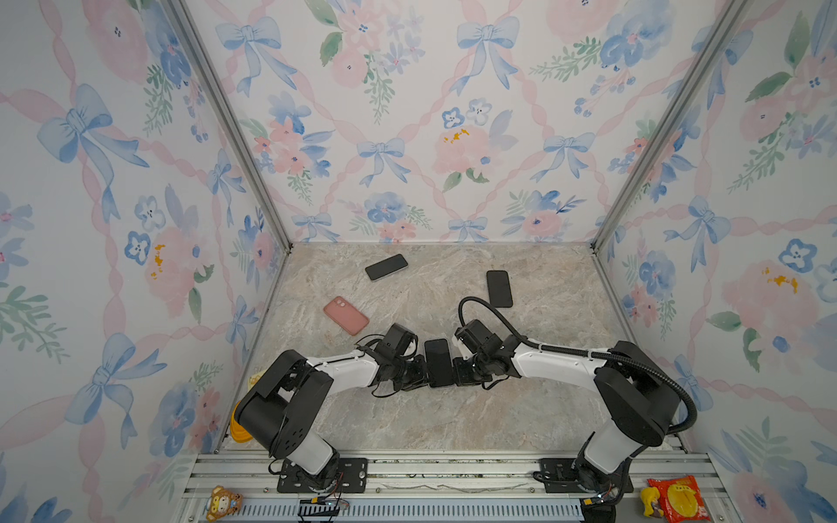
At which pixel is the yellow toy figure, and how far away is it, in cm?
(650, 495), 70.7 cm
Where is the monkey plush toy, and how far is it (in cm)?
(221, 503), 69.4 cm
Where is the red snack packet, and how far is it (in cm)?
(681, 500), 71.5 cm
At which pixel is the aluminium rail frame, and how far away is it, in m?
(404, 487), 0.745 m
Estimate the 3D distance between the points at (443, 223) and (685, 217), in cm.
70.4
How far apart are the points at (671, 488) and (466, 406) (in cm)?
47.8
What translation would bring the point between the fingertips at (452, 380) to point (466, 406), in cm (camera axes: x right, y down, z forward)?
3.6, 6.2, -2.3
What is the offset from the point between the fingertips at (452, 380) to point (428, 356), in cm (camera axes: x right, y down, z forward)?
-6.5, -5.2, 5.6
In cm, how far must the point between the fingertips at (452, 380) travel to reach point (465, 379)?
10.6
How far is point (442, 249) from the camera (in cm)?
122.3
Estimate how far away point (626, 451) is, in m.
0.555
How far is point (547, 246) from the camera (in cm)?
124.1
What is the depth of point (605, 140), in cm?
95.5
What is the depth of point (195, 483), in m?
0.751
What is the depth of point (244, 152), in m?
0.945
